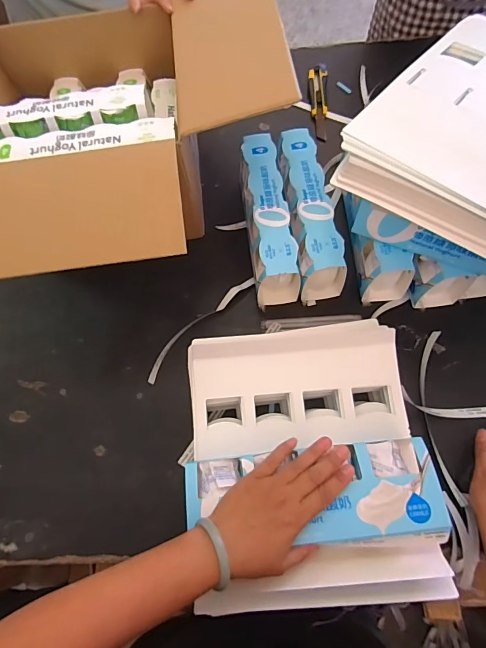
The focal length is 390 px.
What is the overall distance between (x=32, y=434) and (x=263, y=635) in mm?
447

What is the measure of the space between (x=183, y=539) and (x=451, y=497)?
348mm

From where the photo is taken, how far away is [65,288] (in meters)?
0.655

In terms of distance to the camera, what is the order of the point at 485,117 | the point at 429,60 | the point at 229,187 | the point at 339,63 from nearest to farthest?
the point at 485,117
the point at 429,60
the point at 229,187
the point at 339,63

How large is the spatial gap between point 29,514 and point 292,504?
37.7cm

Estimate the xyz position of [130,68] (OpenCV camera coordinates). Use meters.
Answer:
(-0.206, -0.466, 0.709)

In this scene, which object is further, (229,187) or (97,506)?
(229,187)

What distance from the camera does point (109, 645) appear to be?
0.308 m

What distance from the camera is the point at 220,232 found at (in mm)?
680

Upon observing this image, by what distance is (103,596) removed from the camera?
1.051 feet

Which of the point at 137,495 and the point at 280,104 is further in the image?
the point at 137,495

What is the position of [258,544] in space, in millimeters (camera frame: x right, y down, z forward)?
(15, 208, 367)

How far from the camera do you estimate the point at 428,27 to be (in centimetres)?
83.8

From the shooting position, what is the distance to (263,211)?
582mm

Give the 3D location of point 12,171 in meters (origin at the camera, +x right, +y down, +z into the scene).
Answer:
(-0.304, -0.201, 0.512)

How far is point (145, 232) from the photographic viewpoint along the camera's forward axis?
0.487 metres

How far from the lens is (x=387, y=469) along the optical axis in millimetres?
427

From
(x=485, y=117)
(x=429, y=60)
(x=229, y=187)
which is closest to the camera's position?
(x=485, y=117)

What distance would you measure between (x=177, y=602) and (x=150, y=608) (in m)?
0.023

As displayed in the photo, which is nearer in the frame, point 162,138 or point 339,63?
point 162,138

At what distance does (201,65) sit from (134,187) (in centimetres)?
19.2

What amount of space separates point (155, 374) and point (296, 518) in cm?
30.1

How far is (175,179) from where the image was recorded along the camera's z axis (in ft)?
1.596
